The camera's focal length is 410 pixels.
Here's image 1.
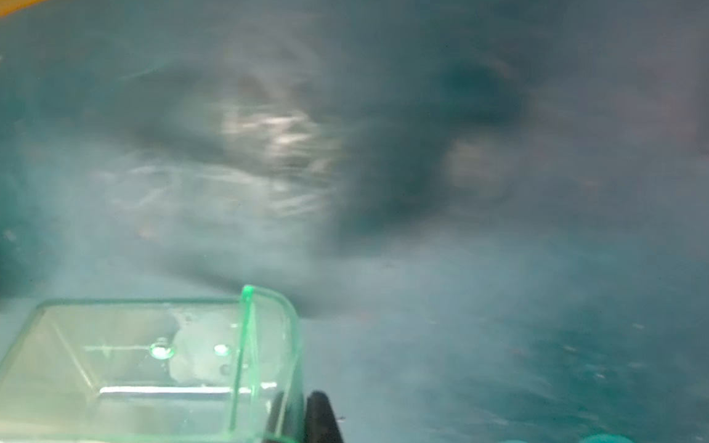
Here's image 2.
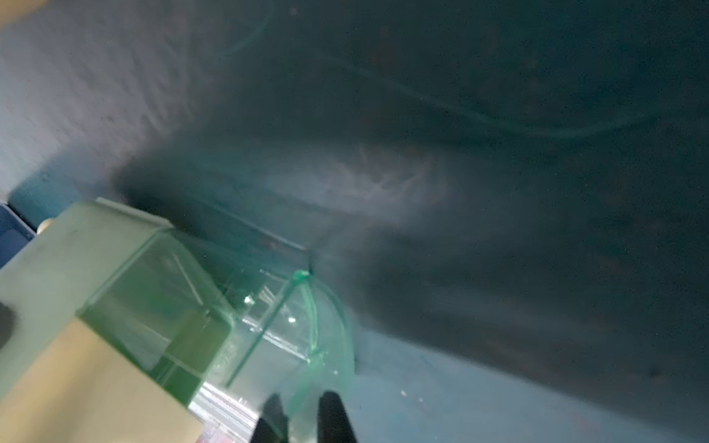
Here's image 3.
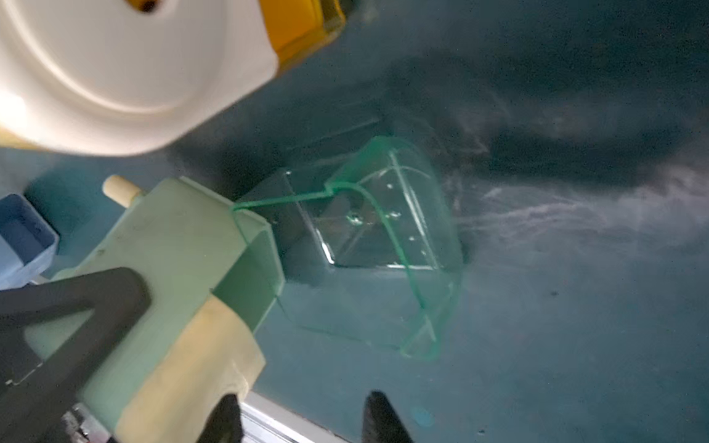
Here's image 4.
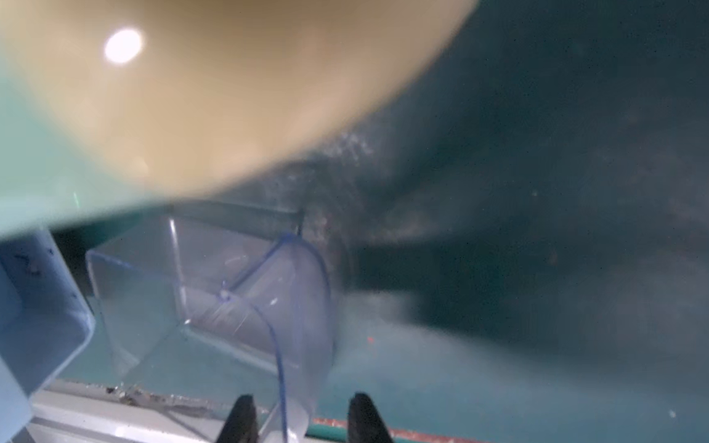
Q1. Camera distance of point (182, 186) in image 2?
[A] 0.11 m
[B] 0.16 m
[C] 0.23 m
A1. A

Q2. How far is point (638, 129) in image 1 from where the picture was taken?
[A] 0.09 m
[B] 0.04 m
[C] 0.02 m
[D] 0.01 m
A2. A

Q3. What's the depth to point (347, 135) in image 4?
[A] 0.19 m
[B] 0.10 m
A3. B

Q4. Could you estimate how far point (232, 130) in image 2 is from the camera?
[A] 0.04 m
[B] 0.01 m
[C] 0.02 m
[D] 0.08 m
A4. D

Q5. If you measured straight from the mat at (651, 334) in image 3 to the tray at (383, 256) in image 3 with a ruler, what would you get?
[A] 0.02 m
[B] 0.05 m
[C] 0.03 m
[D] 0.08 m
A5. D

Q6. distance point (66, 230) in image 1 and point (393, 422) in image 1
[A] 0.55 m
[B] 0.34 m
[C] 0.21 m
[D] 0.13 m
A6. D

